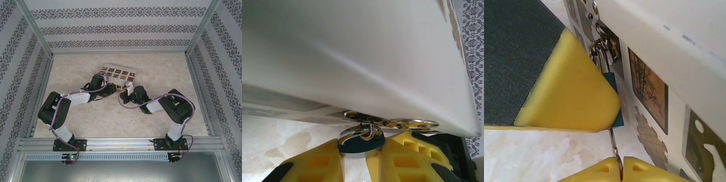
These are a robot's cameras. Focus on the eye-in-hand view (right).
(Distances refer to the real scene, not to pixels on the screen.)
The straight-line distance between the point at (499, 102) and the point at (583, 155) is 12.7 centimeters.
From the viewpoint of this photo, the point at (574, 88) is 7.5 centimeters away.
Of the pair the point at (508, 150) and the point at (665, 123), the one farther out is the point at (508, 150).
